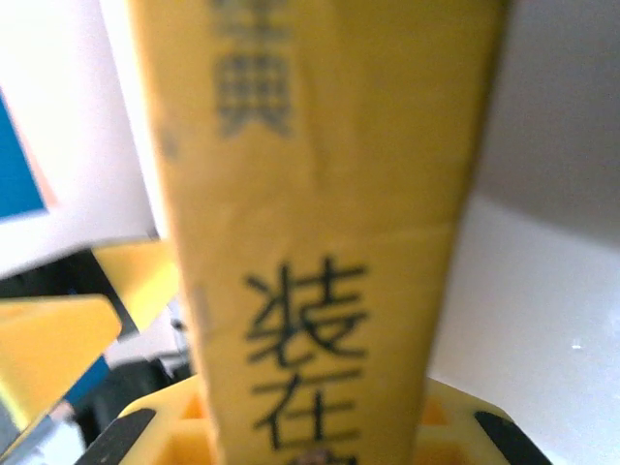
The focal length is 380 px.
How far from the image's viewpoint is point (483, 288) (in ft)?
0.437

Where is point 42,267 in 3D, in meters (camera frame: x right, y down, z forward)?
(-0.147, 0.020, 0.208)

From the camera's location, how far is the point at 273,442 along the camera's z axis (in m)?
0.056

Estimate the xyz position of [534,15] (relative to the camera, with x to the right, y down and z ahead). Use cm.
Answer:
(5.8, -5.5, 9.6)

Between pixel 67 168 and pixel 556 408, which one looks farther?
pixel 67 168

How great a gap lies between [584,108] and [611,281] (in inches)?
1.81

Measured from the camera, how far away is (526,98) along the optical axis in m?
0.103

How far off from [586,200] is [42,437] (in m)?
0.432

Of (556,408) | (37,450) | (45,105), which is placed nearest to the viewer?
(556,408)

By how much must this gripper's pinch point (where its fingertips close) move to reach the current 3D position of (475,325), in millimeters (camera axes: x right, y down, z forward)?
(61, 1, 47)

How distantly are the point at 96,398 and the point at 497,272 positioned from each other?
1.169ft

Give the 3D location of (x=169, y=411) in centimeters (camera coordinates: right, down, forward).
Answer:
(-2.3, 3.0, 6.3)

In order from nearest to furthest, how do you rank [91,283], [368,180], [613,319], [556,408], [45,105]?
1. [368,180]
2. [613,319]
3. [556,408]
4. [91,283]
5. [45,105]

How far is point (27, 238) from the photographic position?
52.8cm

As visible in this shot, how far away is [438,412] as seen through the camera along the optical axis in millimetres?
65

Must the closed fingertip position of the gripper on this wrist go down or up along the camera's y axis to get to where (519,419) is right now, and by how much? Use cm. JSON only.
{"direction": "down", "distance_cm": 3.5}

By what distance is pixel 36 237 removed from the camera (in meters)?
0.534

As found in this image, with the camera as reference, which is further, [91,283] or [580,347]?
[91,283]

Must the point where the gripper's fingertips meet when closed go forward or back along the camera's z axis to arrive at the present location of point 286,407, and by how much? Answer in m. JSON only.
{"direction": "back", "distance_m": 0.040}

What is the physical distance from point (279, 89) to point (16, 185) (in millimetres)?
597

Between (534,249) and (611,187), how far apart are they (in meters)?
0.027

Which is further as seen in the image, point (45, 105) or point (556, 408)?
point (45, 105)

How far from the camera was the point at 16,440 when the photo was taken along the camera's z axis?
114mm

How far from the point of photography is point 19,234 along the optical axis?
0.521m

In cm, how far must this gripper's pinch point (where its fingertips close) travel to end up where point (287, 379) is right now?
4.3

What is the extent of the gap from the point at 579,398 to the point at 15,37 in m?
0.614

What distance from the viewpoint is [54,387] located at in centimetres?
11.7
